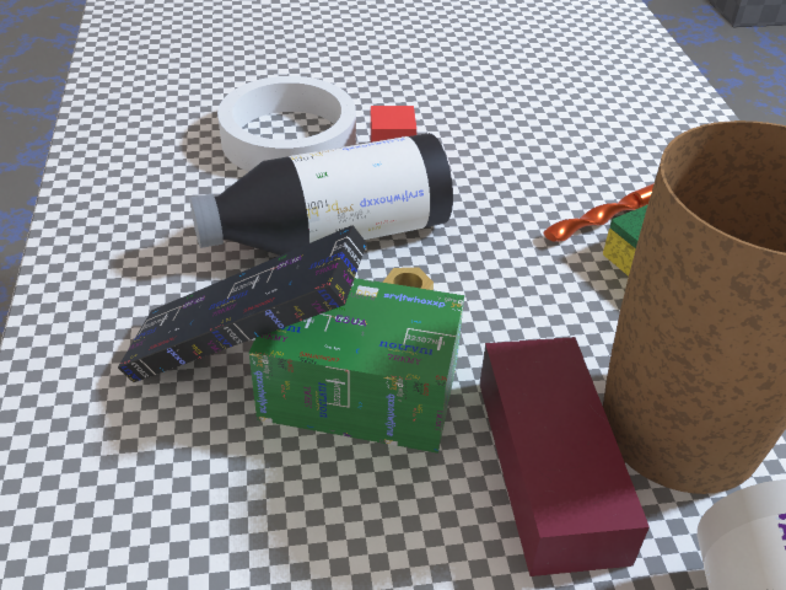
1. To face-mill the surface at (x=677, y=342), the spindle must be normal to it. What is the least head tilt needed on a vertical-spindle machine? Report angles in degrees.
89 degrees
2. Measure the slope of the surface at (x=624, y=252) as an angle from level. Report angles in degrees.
89 degrees
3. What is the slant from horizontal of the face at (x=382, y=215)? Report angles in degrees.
86 degrees
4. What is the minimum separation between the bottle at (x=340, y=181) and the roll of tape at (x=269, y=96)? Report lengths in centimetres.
3.7 cm
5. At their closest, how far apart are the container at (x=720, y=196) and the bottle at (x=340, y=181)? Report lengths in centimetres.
13.8 cm
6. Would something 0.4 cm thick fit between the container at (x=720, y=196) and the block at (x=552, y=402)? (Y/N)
Y
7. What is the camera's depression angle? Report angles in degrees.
43 degrees
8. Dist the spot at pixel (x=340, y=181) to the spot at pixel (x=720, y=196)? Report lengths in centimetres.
20.7 cm
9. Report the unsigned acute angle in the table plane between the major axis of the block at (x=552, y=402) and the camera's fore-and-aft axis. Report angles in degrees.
9 degrees
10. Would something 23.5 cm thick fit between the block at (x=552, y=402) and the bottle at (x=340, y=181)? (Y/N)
N
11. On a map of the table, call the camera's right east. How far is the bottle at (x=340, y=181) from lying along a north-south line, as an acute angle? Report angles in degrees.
69 degrees
